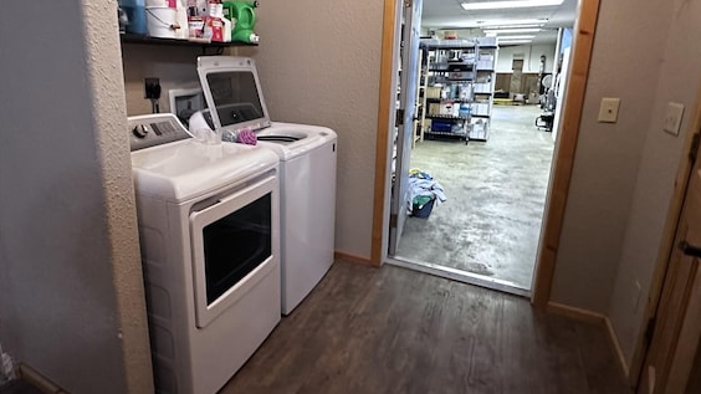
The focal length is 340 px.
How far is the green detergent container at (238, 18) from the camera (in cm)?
206.4
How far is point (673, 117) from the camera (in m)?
1.35
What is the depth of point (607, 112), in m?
1.65
